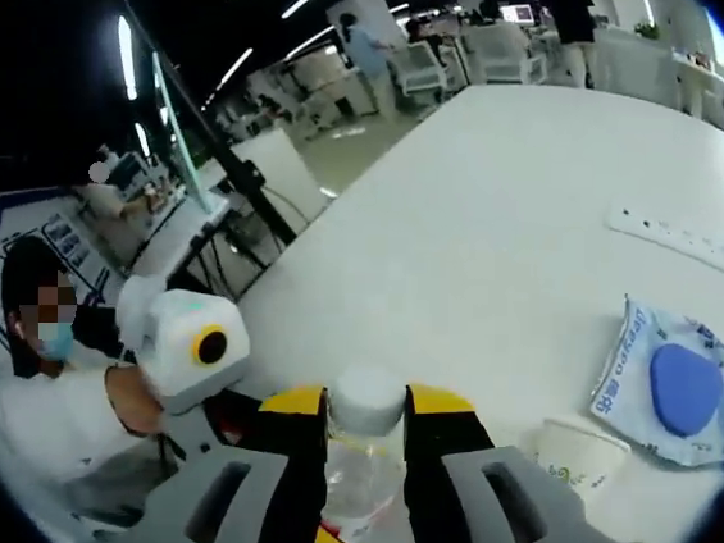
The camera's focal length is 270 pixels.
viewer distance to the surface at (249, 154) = 1564 millimeters
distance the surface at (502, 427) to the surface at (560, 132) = 502 millimeters
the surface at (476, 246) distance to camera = 293 millimeters
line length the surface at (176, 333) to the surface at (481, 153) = 491 millimeters
